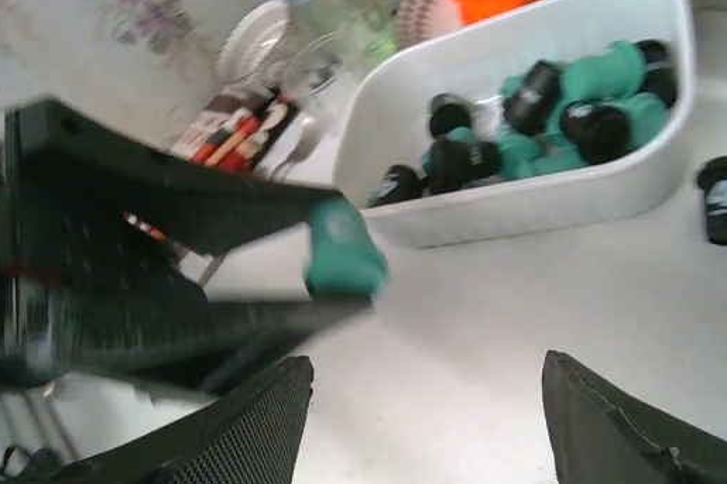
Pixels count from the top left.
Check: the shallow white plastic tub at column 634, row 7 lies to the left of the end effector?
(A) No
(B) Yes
A
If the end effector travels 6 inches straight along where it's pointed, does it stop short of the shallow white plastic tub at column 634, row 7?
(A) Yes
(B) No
A
